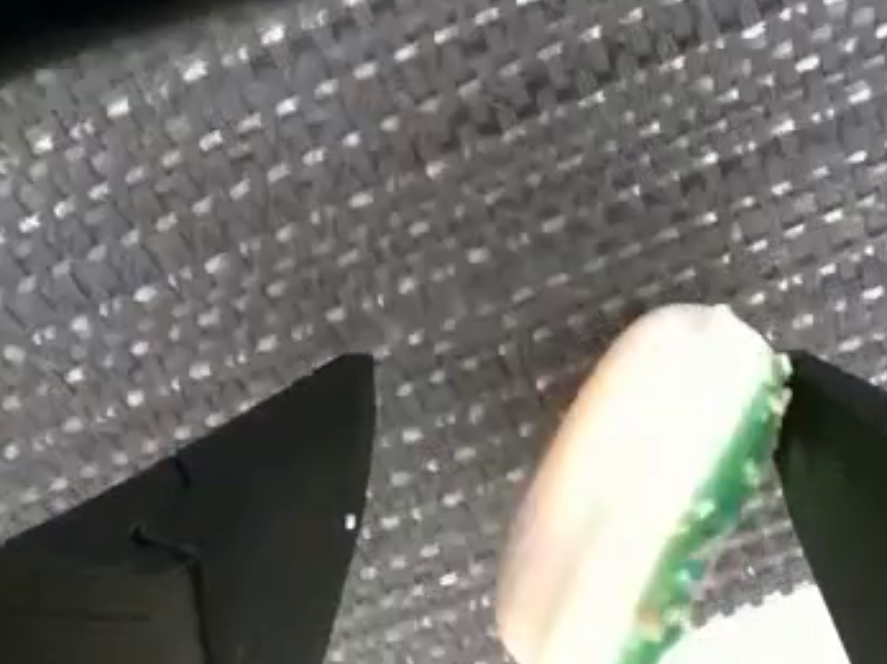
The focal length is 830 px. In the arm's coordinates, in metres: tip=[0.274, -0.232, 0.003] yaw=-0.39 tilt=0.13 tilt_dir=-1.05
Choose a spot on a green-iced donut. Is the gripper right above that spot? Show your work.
Green-iced donut: at (645, 512)
Spot straight below the gripper: (577, 396)
Offset right in the image ≈ 0.005 m
Offset up in the image ≈ -0.004 m
Image right, in the arm's axes = (cos(yaw), sin(yaw)) = (cos(-0.39), sin(-0.39)) = (0.925, -0.380)
Image up, in the arm's axes = (-sin(yaw), cos(yaw)) = (0.380, 0.925)
Move = offset right * image right + offset up * image up = 0.005 * (0.925, -0.380) + (-0.004) * (0.380, 0.925) = (0.003, -0.006) m
Target = tip + move = (0.274, -0.232) + (0.003, -0.006) = (0.277, -0.238) m
Length of the move = sqrt(0.003^2 + (-0.006)^2) = 0.007 m
Lined up (within 0.02 m)? 0.007 < 0.02, so yes
